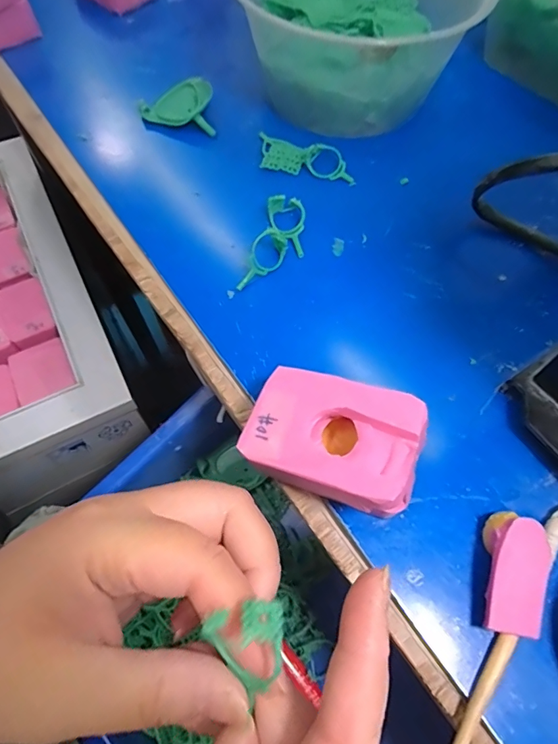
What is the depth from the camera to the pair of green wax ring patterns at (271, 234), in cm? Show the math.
Opposite edges: (276, 195), (240, 291)
True size across the view ≈ 6.1 cm
Apparent size = sqrt((276 - 240)^2 + (291 - 195)^2) = 103 px
Focal length ≈ 450 px
Depth = focal length * true size / apparent size = 450 * 6.1 / 103 = 26.7 cm
